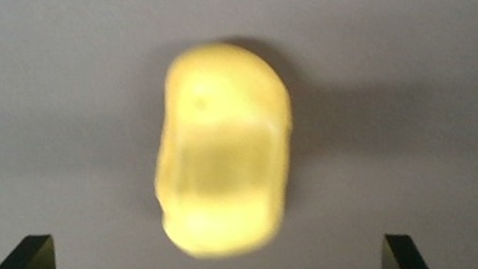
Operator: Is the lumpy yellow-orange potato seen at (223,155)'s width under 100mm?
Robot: Yes.
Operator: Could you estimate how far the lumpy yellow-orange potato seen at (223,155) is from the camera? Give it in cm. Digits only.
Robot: 21.3
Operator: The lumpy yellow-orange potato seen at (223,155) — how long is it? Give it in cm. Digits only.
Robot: 8.6
